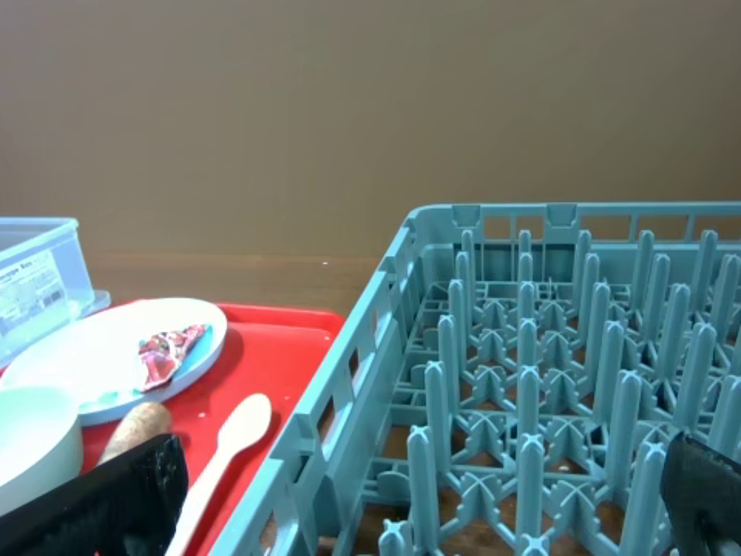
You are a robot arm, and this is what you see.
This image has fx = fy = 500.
can u tell if the spoon is left or right of gripper -> Left
Robot self-check: advance 99 millimeters in gripper direction; still short of the spoon? Yes or no? -> Yes
